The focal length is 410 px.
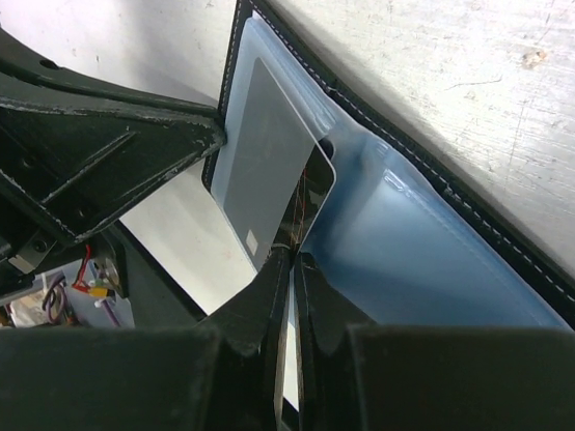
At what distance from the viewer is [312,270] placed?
0.12 meters

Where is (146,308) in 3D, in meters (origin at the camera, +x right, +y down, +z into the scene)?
(-0.132, 0.087, 0.389)

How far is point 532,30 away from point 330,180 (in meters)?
0.06

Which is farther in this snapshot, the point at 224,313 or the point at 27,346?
the point at 224,313

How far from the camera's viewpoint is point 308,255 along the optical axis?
5.35 inches

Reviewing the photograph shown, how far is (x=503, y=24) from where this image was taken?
0.285 feet

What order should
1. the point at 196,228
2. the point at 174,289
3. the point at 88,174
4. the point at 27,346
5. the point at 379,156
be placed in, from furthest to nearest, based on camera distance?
the point at 174,289 → the point at 196,228 → the point at 88,174 → the point at 379,156 → the point at 27,346

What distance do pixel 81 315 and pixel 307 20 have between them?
75.7 centimetres

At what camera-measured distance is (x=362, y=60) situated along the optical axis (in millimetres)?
118

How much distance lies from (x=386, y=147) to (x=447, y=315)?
0.162ft

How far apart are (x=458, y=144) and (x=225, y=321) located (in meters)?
0.07

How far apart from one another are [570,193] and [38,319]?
96.7cm

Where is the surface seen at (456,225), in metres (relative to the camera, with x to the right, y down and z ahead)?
(0.043, 0.002, 0.102)

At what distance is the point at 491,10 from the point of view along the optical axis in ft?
0.29

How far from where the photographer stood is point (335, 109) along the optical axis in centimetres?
12.1

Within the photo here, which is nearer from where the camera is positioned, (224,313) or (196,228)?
(224,313)

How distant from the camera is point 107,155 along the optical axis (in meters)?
0.17

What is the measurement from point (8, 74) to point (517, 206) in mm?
185

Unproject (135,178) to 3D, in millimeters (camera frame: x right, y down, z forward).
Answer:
(-66, -16, 179)

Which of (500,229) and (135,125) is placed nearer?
(500,229)

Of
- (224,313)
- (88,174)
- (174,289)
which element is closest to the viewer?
(224,313)

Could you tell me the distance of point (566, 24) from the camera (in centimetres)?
7.8

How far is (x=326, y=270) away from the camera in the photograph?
0.15 m
